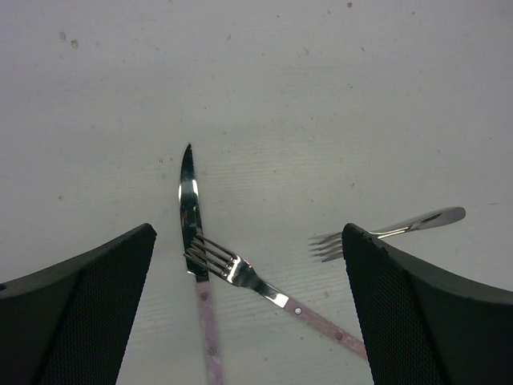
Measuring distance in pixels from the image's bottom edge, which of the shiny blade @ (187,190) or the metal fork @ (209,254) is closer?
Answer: The metal fork
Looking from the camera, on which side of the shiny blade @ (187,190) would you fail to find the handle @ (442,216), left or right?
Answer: Left
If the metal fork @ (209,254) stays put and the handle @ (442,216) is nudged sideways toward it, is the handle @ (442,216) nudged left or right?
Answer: Left
